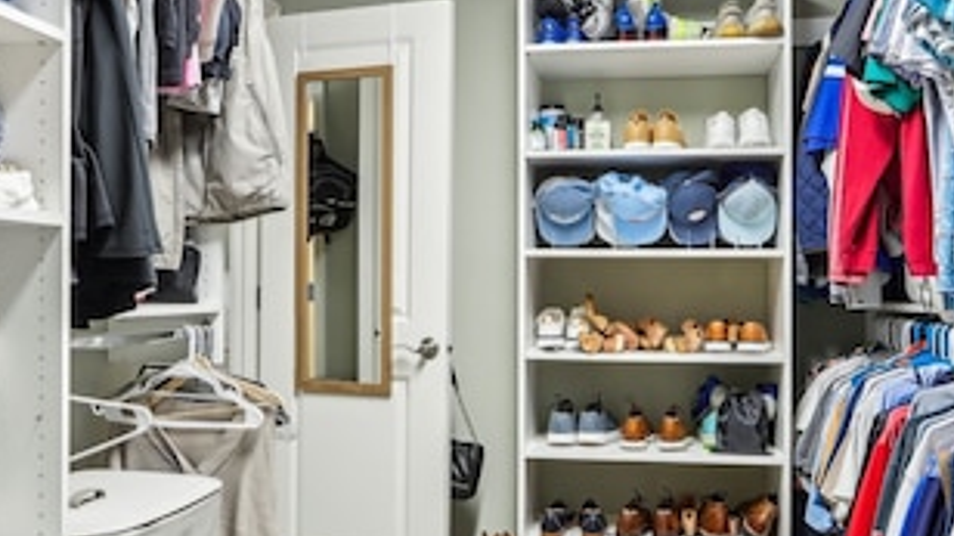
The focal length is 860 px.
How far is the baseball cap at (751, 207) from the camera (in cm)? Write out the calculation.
Edges: (748, 175), (748, 248)
True size ≈ 23.2 cm
Size in pixels = 248 - 175 = 73 px
Distance from the camera = focal length · true size / size in pixels = 860 · 23.2 / 73 = 273.3 cm
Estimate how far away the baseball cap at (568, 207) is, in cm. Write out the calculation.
Edges: (564, 175), (564, 247)
True size ≈ 23.4 cm
Size in pixels = 247 - 175 = 72 px
Distance from the camera = focal length · true size / size in pixels = 860 · 23.4 / 72 = 279.5 cm
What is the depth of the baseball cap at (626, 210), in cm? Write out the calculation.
Edges: (631, 173), (631, 248)
True size ≈ 23.8 cm
Size in pixels = 248 - 173 = 75 px
Distance from the camera = focal length · true size / size in pixels = 860 · 23.8 / 75 = 272.9 cm
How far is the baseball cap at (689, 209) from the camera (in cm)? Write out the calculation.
Edges: (692, 171), (692, 247)
True size ≈ 24.4 cm
Size in pixels = 247 - 171 = 76 px
Distance from the camera = focal length · true size / size in pixels = 860 · 24.4 / 76 = 276.1 cm
